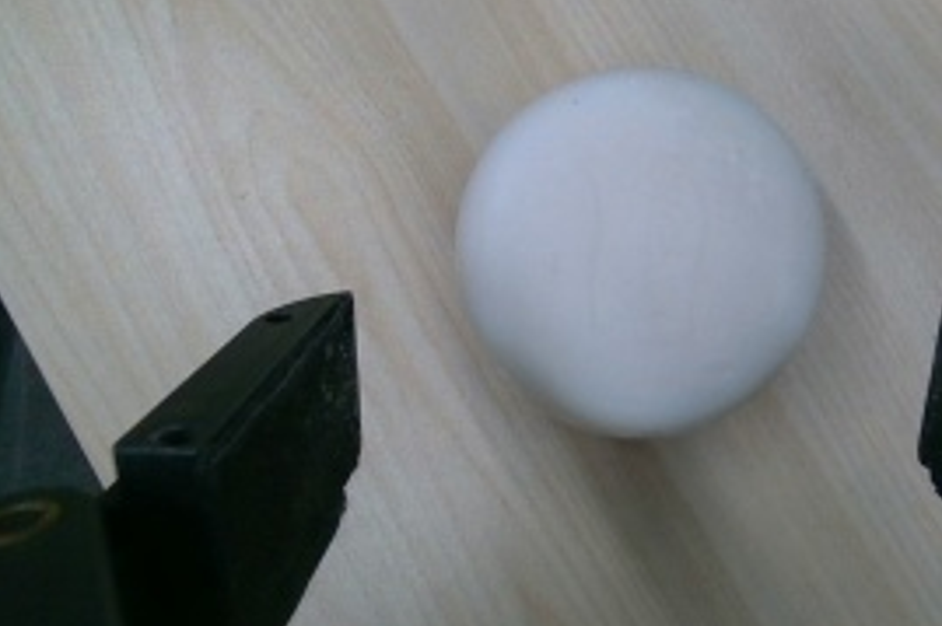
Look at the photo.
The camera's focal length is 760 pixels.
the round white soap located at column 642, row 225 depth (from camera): 12.8 centimetres
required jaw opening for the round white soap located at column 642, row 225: 6.1 centimetres
